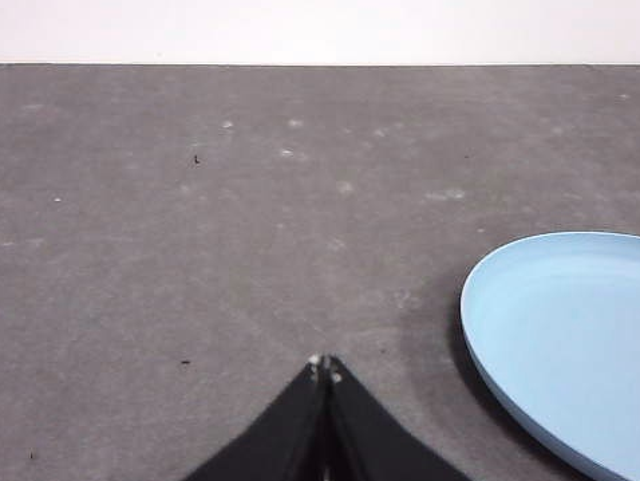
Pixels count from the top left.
### What's the camera's distance to pixel [271, 272]?
37.6 centimeters

### Find the distance between pixel [380, 391] and the camera.
29.2 centimeters

### Of pixel [572, 280] and pixel [556, 353], which one is farther from the camera?
Pixel [572, 280]

